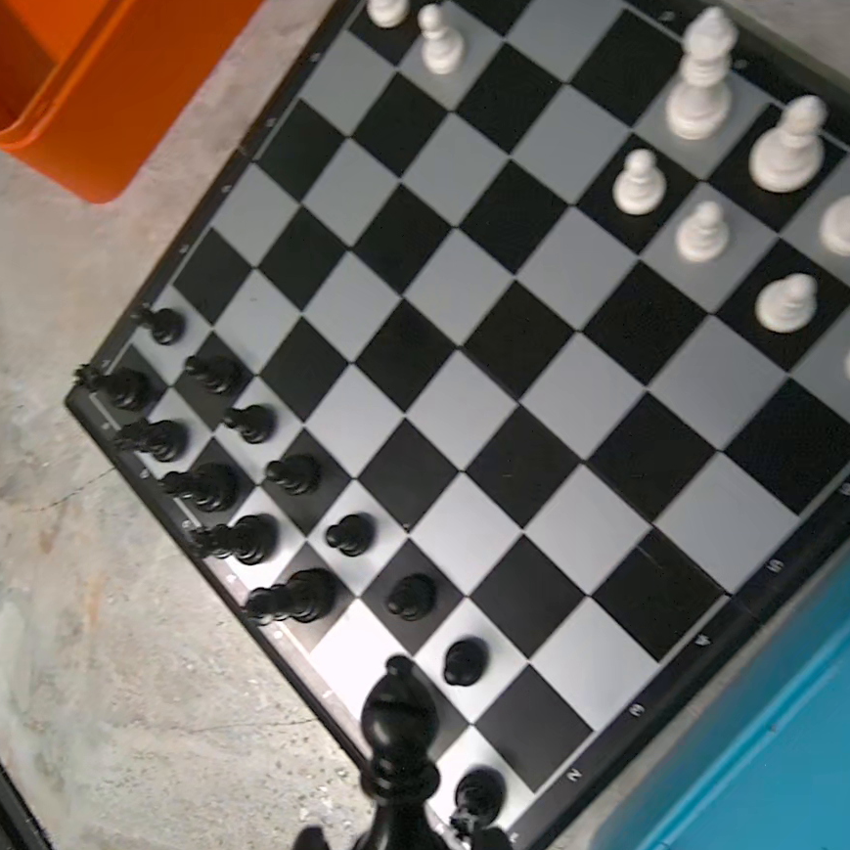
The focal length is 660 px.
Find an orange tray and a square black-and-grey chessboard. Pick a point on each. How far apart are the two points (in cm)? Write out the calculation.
Orange tray: at (69, 68), depth: about 27.7 cm
Square black-and-grey chessboard: at (617, 460), depth: about 23.6 cm
Gap in the image plane: about 26.7 cm
Depth gap = 27.7 - 23.6 = 4.1 cm
Total distance = sqrt(gap in the image plane^2 + depth gap^2) = sqrt(26.7^2 + 4.1^2) = 27.0 cm
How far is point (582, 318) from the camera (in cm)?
24.2
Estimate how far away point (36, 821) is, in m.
0.335
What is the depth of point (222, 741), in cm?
30.0
